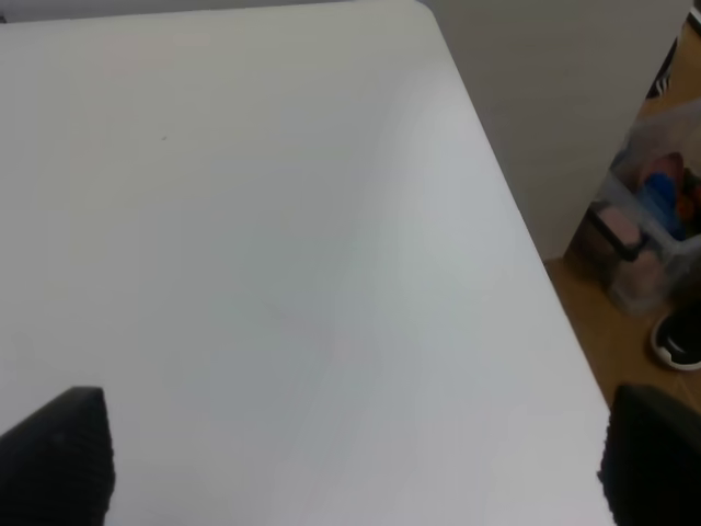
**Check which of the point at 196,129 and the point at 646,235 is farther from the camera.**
The point at 646,235

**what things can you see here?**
a white table, two dark gripper fingers, a clear plastic container with colorful stuff in it, and part of a black and white object on the floor.

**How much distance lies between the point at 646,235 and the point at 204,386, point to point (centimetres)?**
106 cm

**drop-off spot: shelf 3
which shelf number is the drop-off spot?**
shelf 3

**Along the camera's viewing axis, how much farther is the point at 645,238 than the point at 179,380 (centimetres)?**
85 cm

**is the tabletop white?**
yes, it's white

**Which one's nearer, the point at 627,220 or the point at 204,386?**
The point at 204,386

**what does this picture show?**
a mostly bare white tabletop seen from above between two dark gripper fingers, with some clutter on the floor off to the right.

